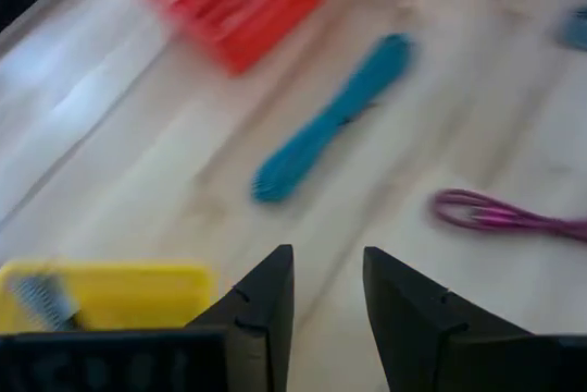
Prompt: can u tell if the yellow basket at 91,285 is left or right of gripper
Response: left

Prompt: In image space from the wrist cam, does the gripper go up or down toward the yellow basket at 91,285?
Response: down

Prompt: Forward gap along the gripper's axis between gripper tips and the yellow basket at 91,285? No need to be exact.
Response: 60 millimetres

